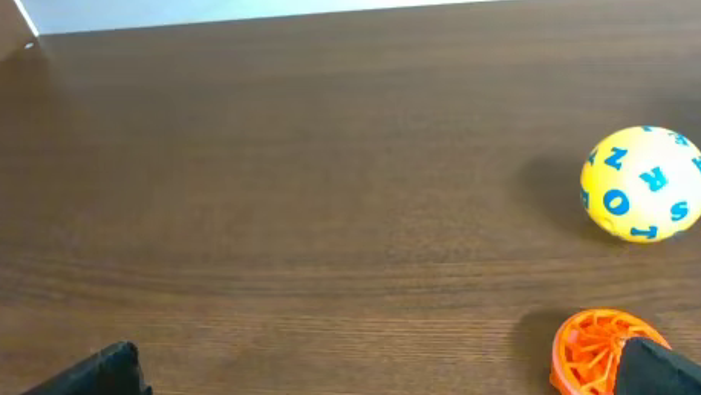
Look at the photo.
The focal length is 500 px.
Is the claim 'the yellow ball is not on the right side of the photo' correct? No
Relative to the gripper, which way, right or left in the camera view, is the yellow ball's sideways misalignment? Right
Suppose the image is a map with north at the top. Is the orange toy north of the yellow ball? No
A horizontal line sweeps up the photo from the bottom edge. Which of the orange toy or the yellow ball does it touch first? The orange toy
